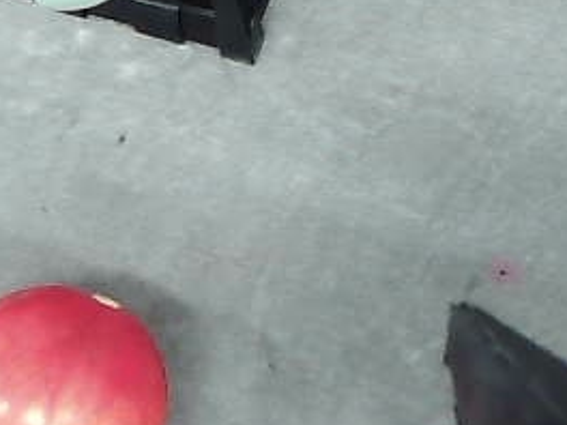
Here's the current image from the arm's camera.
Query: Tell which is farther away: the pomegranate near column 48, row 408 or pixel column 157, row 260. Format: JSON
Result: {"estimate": "pixel column 157, row 260"}
